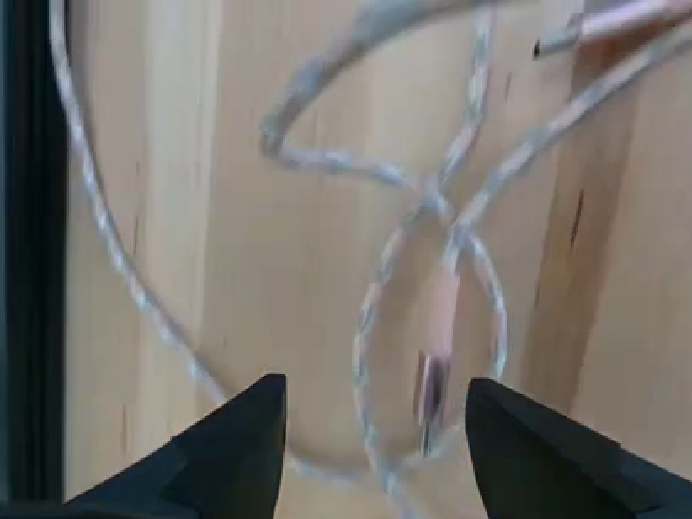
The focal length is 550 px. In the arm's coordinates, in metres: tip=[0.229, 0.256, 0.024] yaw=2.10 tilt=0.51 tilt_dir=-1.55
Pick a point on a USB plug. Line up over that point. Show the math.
USB plug: at (435, 374)
Where the gripper would land: (425, 372)
Error right in the picture ≈ 0.002 m
Error up in the picture ≈ 0.000 m
Picture right, in the arm's axes = (cos(yaw), sin(yaw)) = (cos(2.10), sin(2.10)) = (-0.505, 0.863)
Picture up, in the arm's axes = (-sin(yaw), cos(yaw)) = (-0.863, -0.505)
Move = error right * picture right + error up * picture up = 0.002 * (-0.505, 0.863) + 0.000 * (-0.863, -0.505) = (-0.001, 0.002) m
Target = tip + move = (0.229, 0.256) + (-0.001, 0.002) = (0.228, 0.258) m
Distance to move = sqrt((-0.001)^2 + 0.002^2) = 0.002 m
Already lined up (within 0.02 m)? 0.002 < 0.02, so yes
